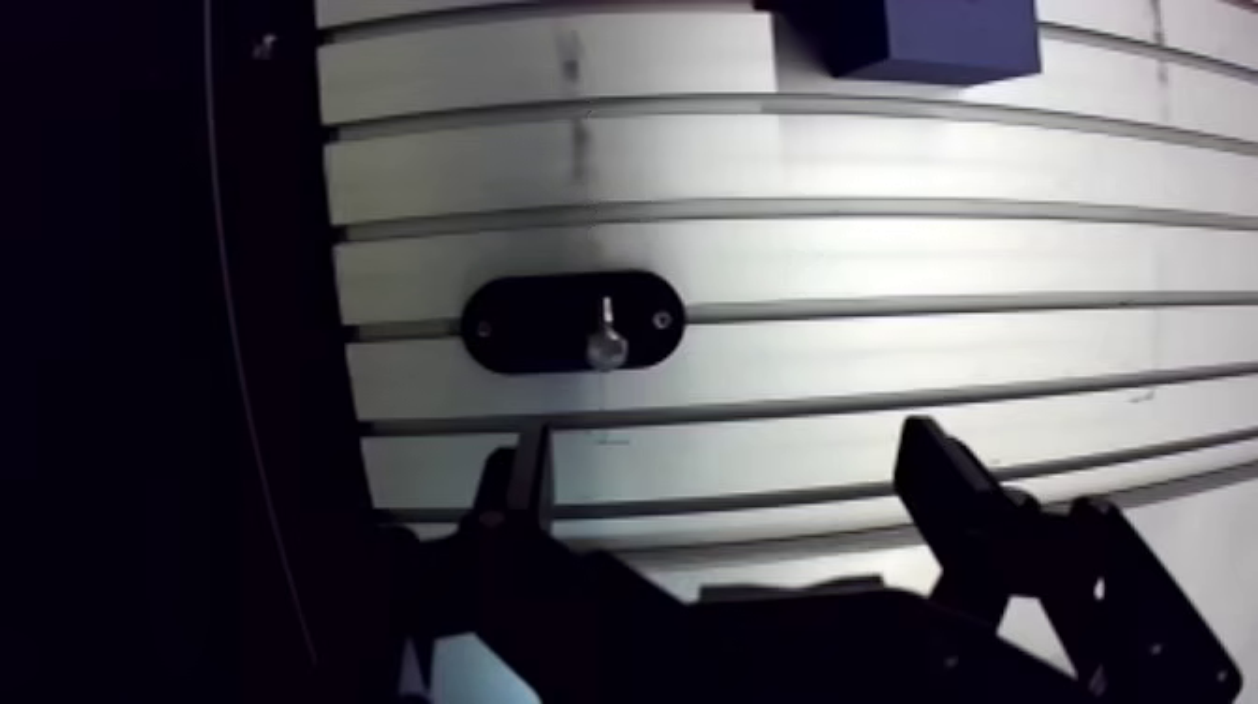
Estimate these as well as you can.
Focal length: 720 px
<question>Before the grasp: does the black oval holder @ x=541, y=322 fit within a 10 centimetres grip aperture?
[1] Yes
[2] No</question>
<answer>1</answer>
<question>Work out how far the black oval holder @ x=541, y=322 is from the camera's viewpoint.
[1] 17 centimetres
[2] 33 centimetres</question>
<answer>2</answer>
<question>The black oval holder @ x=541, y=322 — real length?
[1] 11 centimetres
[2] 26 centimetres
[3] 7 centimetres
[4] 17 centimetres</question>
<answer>1</answer>
